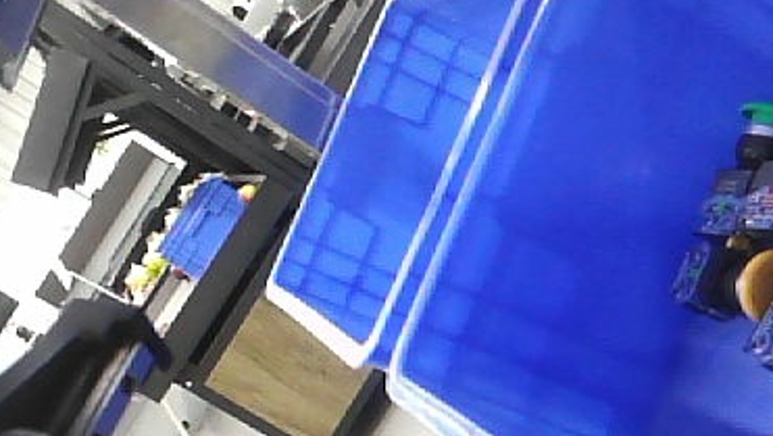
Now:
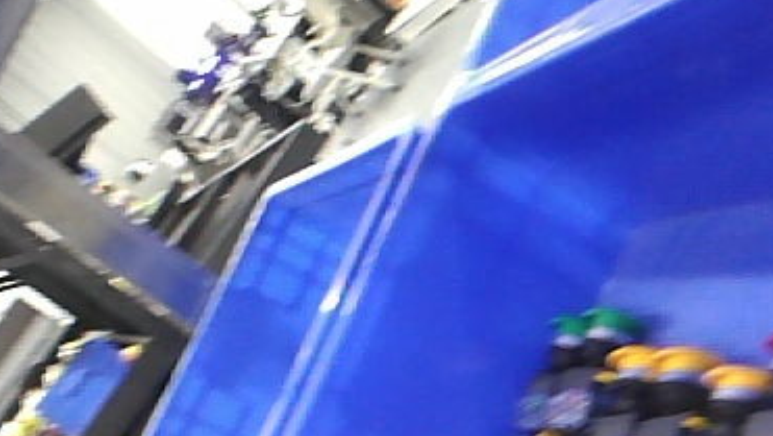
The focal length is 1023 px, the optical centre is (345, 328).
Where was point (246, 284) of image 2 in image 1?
[371, 101]
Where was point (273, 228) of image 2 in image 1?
[398, 37]
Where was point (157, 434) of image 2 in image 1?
[285, 263]
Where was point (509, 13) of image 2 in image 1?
out of view
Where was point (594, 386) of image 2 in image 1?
out of view
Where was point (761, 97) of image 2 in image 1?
out of view
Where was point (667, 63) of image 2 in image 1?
out of view
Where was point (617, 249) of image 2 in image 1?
out of view
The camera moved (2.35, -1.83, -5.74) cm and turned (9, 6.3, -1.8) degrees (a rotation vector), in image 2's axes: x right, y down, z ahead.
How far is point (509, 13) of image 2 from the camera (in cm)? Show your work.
Same point in image 1: out of view, so can't triangulate
Depth by eye ≈ 66.6 cm
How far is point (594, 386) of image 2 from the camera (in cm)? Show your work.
Same point in image 1: out of view, so can't triangulate
Depth by eye ≈ 59.9 cm
